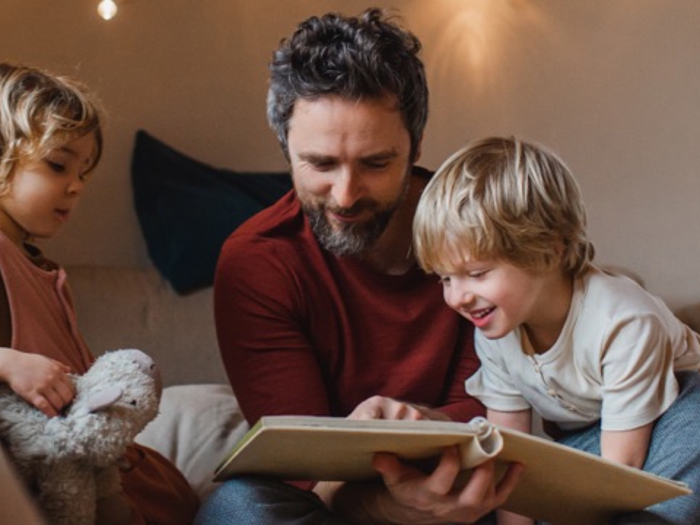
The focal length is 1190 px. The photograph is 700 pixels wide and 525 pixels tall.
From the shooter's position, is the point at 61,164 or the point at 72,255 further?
the point at 72,255

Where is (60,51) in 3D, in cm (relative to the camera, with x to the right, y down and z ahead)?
(-63, -46, 258)

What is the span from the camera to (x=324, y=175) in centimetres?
177

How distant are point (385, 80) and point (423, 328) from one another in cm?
41

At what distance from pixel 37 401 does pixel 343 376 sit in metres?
0.61

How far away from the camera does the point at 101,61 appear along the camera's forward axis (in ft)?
8.76

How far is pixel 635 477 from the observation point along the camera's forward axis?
135 centimetres

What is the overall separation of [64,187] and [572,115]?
1912 mm

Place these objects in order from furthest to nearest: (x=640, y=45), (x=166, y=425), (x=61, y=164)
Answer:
(x=640, y=45)
(x=166, y=425)
(x=61, y=164)

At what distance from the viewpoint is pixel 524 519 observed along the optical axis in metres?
1.72

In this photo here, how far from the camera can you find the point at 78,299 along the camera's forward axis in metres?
2.53

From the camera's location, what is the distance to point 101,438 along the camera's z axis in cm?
140

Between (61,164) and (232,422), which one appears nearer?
(61,164)

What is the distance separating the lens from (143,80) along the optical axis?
9.05 ft

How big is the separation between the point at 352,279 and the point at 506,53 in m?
1.53

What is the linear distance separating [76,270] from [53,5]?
0.58m

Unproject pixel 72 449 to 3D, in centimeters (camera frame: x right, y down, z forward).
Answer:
(-33, 22, 139)

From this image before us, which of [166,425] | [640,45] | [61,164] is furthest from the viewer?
[640,45]

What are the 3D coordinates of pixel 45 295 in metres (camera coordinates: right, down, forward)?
(-0.42, 0.05, 1.63)

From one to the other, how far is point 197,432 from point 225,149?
0.91m

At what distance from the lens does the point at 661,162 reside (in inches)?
127

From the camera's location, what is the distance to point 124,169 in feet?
9.04

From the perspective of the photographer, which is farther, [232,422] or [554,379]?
[232,422]
